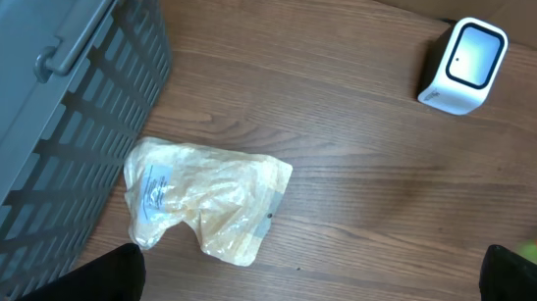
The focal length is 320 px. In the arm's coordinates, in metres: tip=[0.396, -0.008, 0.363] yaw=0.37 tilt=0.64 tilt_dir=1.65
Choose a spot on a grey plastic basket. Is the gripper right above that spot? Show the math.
Grey plastic basket: pixel (80, 26)
Going straight down, the gripper lands at: (252, 212)
Offset right in the picture ≈ -0.115 m
Offset up in the picture ≈ 0.119 m
Picture right, in the arm's axes = (cos(yaw), sin(yaw)) = (cos(0.37), sin(0.37)) = (0.932, 0.362)
Picture up, in the arm's axes = (-sin(yaw), cos(yaw)) = (-0.362, 0.932)
Move = offset right * picture right + offset up * picture up = -0.115 * (0.932, 0.362) + 0.119 * (-0.362, 0.932) = (-0.150, 0.069) m
Goal = tip + move = (0.396, -0.008) + (-0.150, 0.069) = (0.246, 0.061) m
Distance to move = sqrt((-0.150)^2 + 0.069^2) = 0.165 m
Lined up (within 0.02 m)? 0.165 >= 0.02, so no
